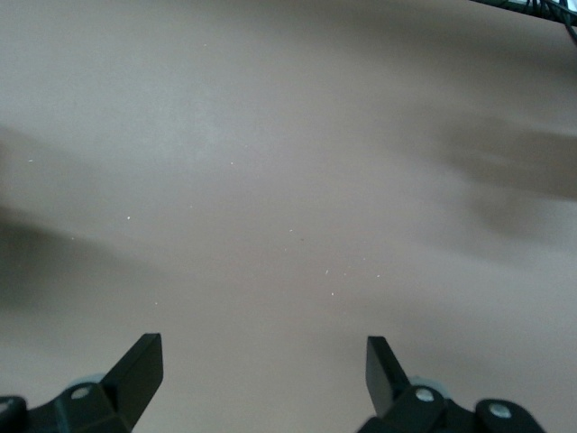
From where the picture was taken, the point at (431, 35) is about 529 millimeters away.
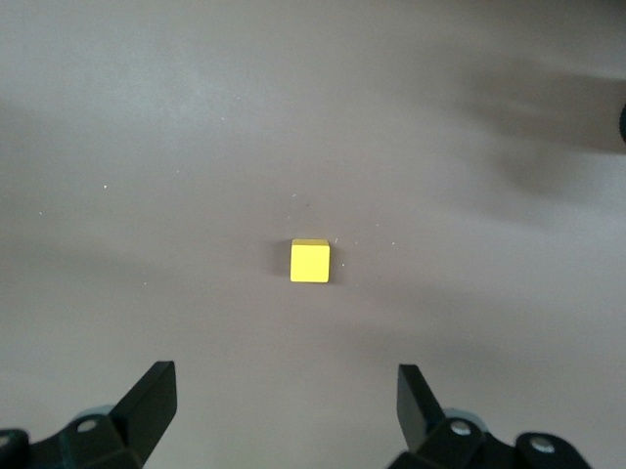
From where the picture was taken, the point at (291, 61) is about 502 millimeters away.
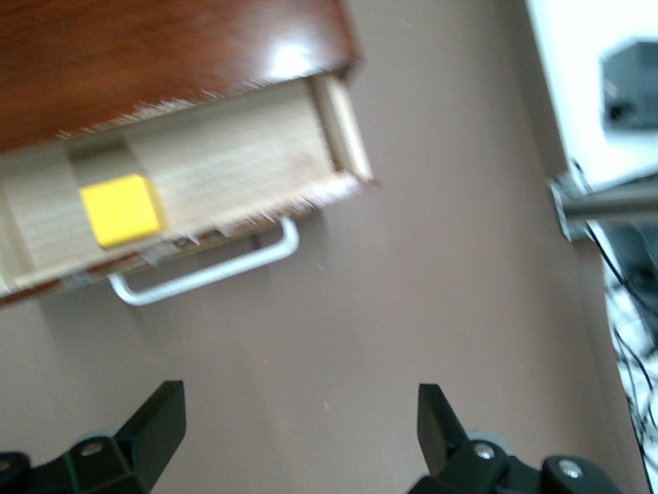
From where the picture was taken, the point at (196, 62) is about 295 millimeters away.
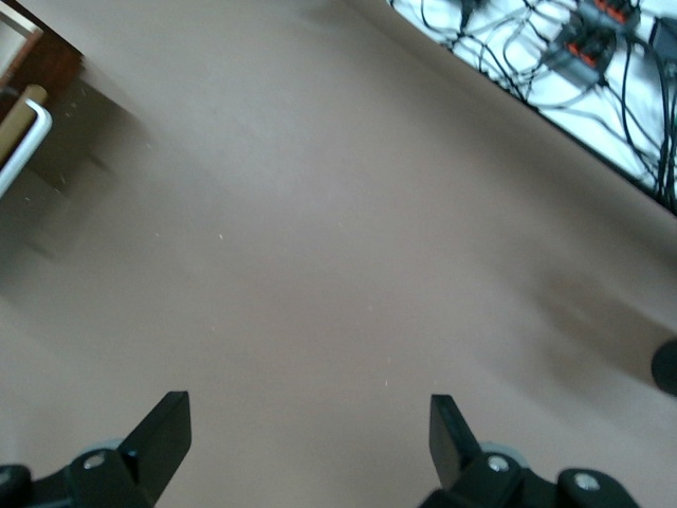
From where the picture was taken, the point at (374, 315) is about 651 millimeters away.
